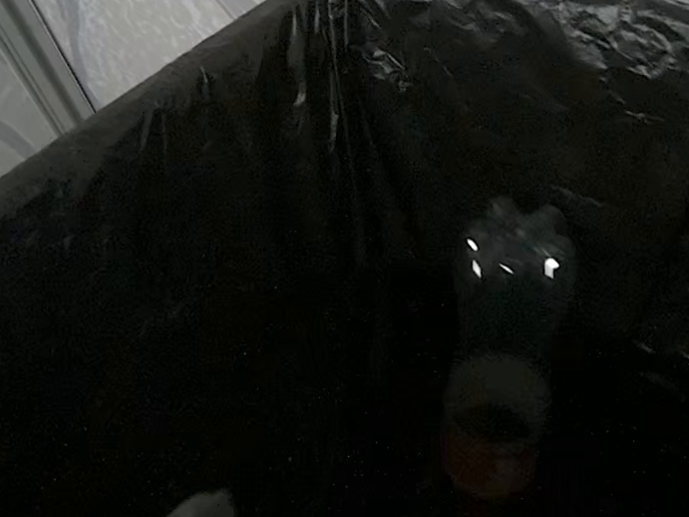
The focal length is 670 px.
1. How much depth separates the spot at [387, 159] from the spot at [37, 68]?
339 mm
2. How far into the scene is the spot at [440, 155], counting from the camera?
367 mm
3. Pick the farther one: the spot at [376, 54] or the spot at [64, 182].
The spot at [376, 54]
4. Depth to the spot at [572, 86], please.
282 mm
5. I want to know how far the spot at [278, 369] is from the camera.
408 mm
